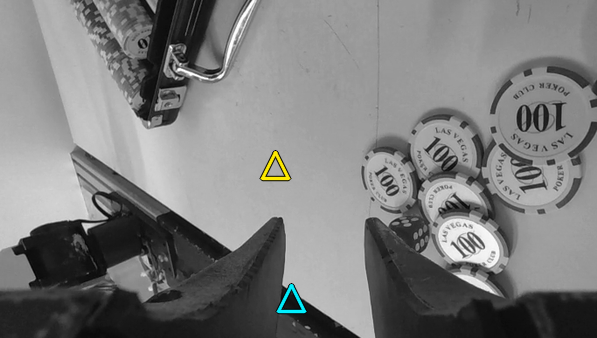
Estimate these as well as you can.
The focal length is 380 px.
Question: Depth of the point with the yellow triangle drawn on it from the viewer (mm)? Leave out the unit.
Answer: 294

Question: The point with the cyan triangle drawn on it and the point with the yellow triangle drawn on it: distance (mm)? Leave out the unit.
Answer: 132

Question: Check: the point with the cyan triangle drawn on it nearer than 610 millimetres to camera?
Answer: yes

